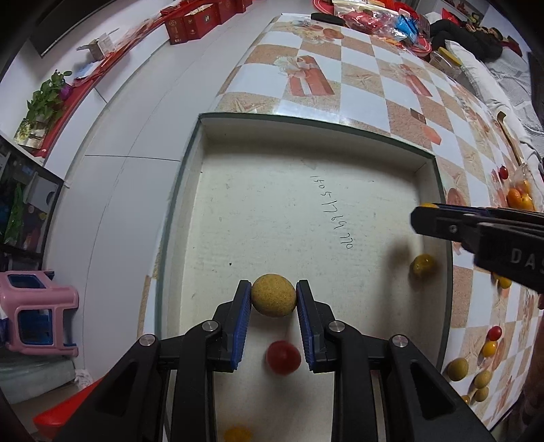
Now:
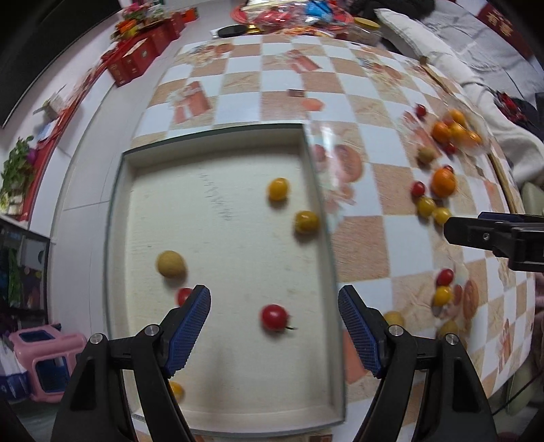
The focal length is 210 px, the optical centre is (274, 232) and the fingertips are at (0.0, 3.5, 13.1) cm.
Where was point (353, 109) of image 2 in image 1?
[461, 154]
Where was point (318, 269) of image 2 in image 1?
[424, 316]
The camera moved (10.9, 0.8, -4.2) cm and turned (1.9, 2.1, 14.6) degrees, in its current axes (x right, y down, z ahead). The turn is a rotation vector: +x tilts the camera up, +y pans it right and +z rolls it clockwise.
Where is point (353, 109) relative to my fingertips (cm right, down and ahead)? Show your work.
Same point in image 1: (461, 154)
Lens distortion: too large to triangulate
Depth ≈ 24.5 cm
Right of the camera ≈ 11.1 cm
Down from the camera ≈ -17.2 cm
From the fingertips = (right, down, depth) − fingertips = (11.1, -17.2, 24.5) − (0.0, 3.5, 13.1) = (11.1, -20.7, 11.4) cm
Between the fingers? no
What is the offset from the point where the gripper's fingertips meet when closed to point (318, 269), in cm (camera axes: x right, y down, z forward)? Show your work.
Same point in image 1: (424, 316)
Lens distortion: too large to triangulate
Depth ≈ 18.8 cm
Right of the camera ≈ 4.1 cm
Down from the camera ≈ 3.5 cm
From the fingertips = (right, down, depth) − fingertips = (4.1, 3.5, 18.8) − (0.0, 3.5, 13.1) = (4.1, 0.0, 5.7) cm
Between the fingers? no
